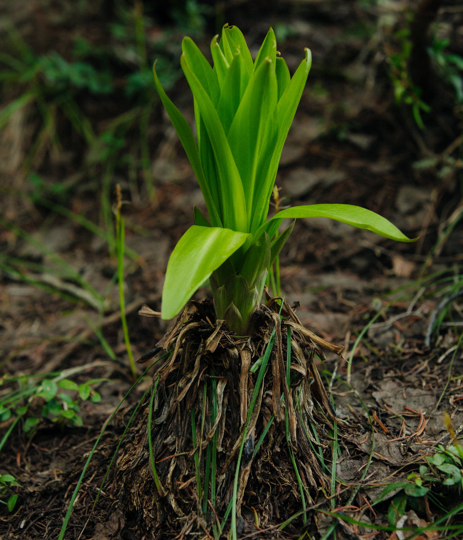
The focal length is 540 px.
Q1. does the plant stem at 120,278 sit further than 0.18 metres away from the lens
(Y/N)
A1. Y

Q2. Which is closer to where the photo was taken from, pixel 359,447 or pixel 329,285?
A2. pixel 359,447

Q3. Tell me how far into the scene the bright green leaf at 283,129 sits, measured from the camera. (Unit: m)
A3. about 0.318 metres

Q4. Distance of the green grass blade at 287,428 from the lens, in m?
A4. about 0.322 metres

Q5. Depth estimate for pixel 369,277, please. (Unit: m)
A5. about 0.564 metres

